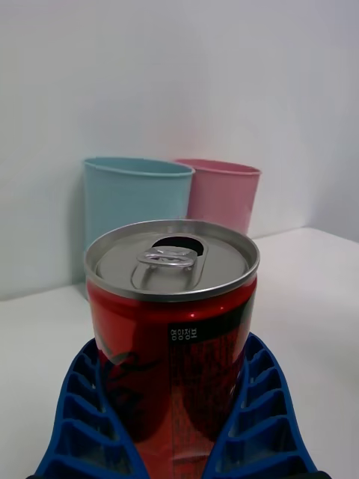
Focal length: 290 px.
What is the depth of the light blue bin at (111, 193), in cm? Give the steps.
Real span ≈ 14.6 cm
Edge pixels: (85, 202), (188, 202)
Apparent span = 188 − 85 = 103 px
Depth = focal length × real span / apparent span = 290 × 14.6 / 103 = 41.1 cm
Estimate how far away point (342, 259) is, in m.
0.772
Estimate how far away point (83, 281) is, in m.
0.541
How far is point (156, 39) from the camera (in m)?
0.468
